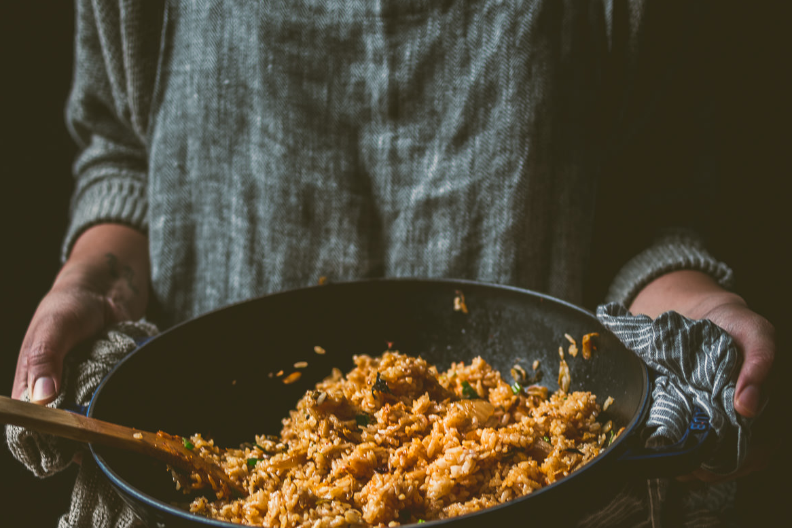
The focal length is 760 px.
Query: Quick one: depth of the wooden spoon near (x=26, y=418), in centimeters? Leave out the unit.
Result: 36.4
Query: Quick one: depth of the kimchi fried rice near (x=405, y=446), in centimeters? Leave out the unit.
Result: 45.0
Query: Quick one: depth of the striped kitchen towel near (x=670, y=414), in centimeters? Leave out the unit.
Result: 40.0
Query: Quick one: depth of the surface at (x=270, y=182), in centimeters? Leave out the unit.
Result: 57.1
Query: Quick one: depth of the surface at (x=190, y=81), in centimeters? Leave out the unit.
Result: 57.2
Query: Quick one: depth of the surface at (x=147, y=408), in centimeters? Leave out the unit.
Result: 46.2
